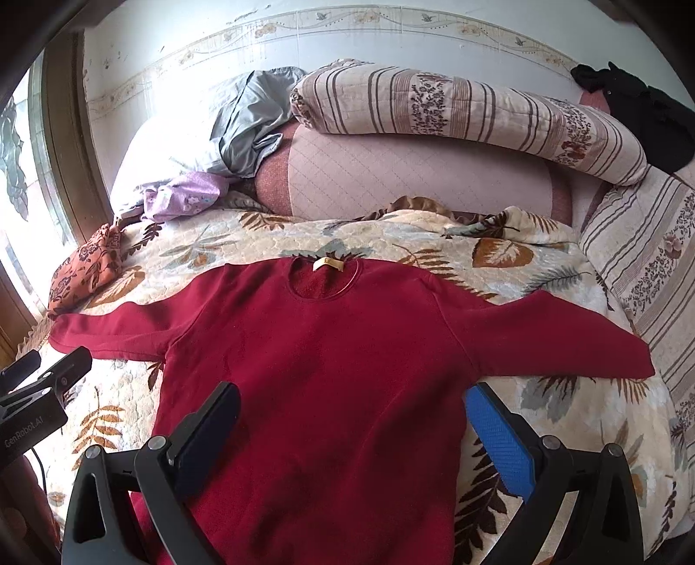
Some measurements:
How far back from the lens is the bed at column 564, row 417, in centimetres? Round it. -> 22 cm
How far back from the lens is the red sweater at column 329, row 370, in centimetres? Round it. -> 28 cm
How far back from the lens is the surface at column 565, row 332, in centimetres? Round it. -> 28 cm
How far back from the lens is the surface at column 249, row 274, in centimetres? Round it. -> 38 cm
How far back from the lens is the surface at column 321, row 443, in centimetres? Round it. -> 22 cm
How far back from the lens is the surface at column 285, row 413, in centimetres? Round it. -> 24 cm
